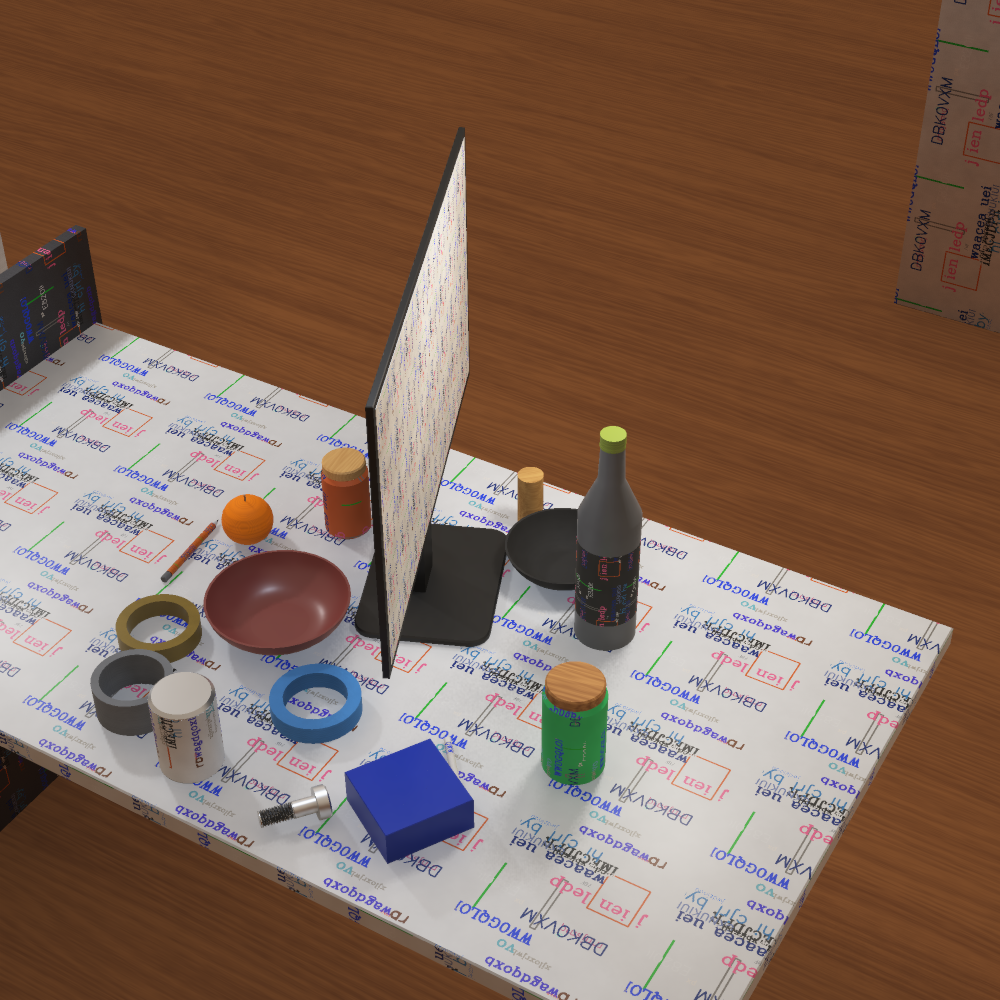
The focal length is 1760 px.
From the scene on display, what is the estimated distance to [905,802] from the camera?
2.968 meters

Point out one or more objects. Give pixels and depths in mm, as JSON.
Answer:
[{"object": "can", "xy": [186, 727], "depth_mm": 1920}]

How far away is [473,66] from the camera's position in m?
5.207

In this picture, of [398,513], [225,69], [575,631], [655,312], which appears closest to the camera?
[398,513]

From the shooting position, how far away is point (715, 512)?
11.725 ft

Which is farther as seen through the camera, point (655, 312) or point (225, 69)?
point (225, 69)

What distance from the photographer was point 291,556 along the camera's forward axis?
2226 millimetres

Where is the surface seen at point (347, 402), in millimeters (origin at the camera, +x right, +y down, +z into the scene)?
(-336, -215, 3879)

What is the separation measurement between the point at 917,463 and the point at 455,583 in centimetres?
175.0

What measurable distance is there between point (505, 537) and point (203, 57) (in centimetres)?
338.9

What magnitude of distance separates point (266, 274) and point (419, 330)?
2.434 metres

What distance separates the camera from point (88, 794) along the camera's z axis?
9.813ft

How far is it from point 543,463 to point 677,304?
701 millimetres

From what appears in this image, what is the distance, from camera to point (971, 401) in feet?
12.698

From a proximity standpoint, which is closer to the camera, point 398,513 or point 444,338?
point 398,513

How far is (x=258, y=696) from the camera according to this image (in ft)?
6.848

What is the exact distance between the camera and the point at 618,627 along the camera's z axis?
212.5 cm

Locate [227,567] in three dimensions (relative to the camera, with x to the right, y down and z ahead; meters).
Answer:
(-0.341, 0.084, 2.200)
